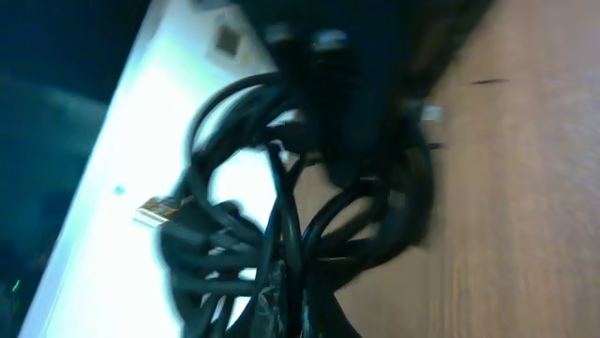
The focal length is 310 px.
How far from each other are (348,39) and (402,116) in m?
0.035

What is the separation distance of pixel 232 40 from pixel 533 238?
70.1 centimetres

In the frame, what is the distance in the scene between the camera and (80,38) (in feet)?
1.975

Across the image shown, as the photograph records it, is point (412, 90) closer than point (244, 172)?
Yes

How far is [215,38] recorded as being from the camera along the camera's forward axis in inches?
28.21

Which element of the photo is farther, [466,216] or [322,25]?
[466,216]

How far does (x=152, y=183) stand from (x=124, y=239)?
0.110 meters

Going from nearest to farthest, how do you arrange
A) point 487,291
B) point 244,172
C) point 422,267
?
point 487,291 → point 422,267 → point 244,172

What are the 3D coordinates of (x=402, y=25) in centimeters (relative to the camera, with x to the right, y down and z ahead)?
(2.0, -2.9, 6.1)

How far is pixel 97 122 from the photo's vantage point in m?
0.585

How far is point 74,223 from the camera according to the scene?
507 millimetres

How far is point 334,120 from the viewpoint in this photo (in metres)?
0.099

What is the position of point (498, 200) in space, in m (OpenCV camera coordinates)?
(0.227, 0.035, 0.347)

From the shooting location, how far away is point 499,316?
311 millimetres

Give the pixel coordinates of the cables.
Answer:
(282, 216)

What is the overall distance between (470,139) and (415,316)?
0.782ft

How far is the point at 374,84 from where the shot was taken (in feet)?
0.248

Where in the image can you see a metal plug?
(155, 211)

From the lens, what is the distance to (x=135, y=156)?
566 mm
